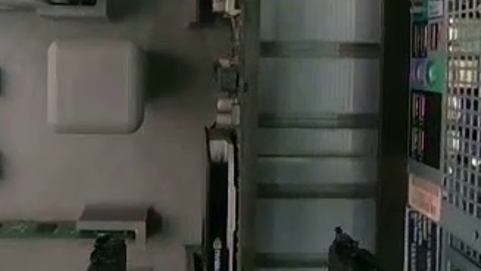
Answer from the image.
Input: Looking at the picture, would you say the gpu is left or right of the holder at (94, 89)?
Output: Right
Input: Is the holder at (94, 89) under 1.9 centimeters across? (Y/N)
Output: N
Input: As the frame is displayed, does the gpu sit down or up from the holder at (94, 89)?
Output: Down
